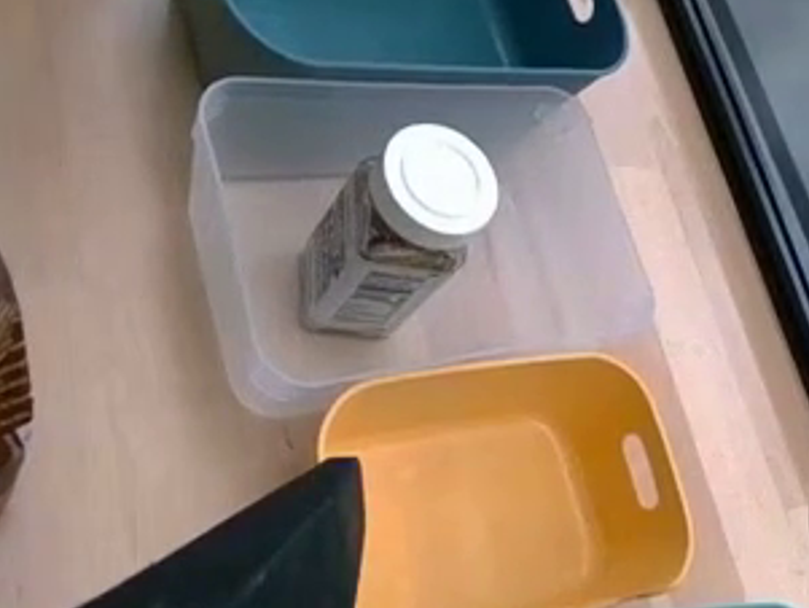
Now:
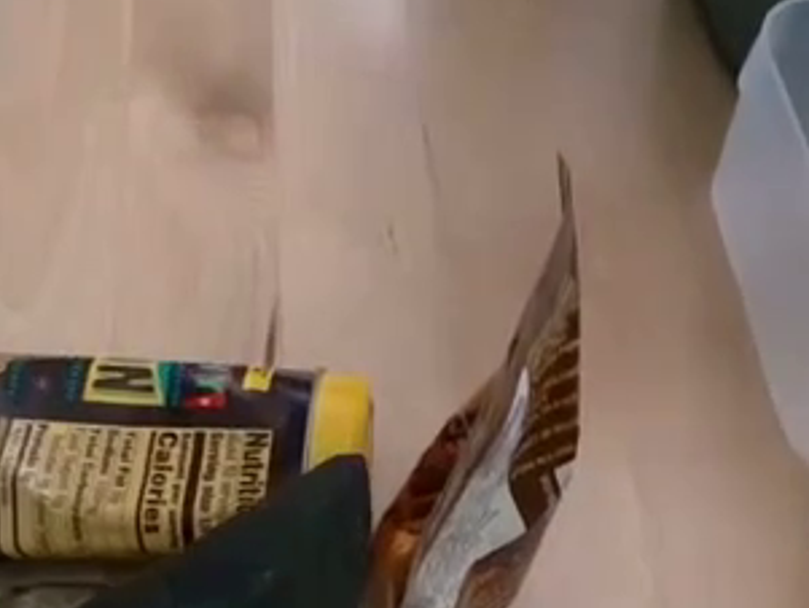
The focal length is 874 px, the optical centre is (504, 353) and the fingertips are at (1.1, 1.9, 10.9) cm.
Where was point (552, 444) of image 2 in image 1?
[10, 411]
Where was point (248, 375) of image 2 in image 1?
out of view
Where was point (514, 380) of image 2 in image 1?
out of view
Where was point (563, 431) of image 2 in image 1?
[18, 403]
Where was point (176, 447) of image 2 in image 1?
out of view
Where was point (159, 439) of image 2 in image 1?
out of view
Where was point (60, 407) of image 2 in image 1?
out of view
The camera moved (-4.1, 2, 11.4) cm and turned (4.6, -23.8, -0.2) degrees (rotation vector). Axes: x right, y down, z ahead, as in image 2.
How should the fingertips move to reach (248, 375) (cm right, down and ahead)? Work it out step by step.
Match in image 1: out of view, so can't triangulate
Depth: about 20.1 cm
Right of the camera = (x - centre x) * depth / focal length = (248 - 504) * 20.1 / 874 = -5.9 cm
Down from the camera = (y - centre y) * depth / focal length = (375 - 353) * 20.1 / 874 = 0.5 cm
From the fingertips = (right, down, depth) - fingertips = (-5.9, 0.5, 20.1) - (1.1, 1.9, 10.9) = (-7.0, -1.4, 9.2) cm
Between the fingers? no
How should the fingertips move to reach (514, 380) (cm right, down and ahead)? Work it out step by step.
Match in image 1: out of view, so can't triangulate
Depth: about 13.6 cm
Right of the camera = (x - centre x) * depth / focal length = (514 - 504) * 13.6 / 874 = 0.2 cm
Down from the camera = (y - centre y) * depth / focal length = (380 - 353) * 13.6 / 874 = 0.4 cm
From the fingertips = (right, down, depth) - fingertips = (0.2, 0.4, 13.6) - (1.1, 1.9, 10.9) = (-0.9, -1.5, 2.7) cm
Between the fingers? no
